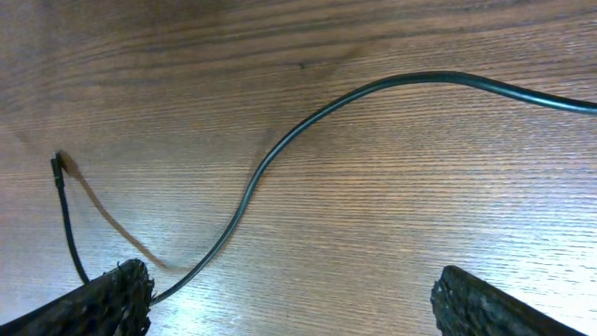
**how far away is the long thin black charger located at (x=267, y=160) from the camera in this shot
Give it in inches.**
approx. 7.7 inches

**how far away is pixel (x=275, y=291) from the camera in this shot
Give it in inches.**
approx. 8.2 inches

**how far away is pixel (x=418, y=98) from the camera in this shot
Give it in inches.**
approx. 6.5 inches

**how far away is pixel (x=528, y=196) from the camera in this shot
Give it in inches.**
approx. 6.0 inches

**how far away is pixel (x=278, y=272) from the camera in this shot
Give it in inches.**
approx. 8.1 inches

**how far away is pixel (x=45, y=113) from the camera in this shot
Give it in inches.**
approx. 10.3 inches

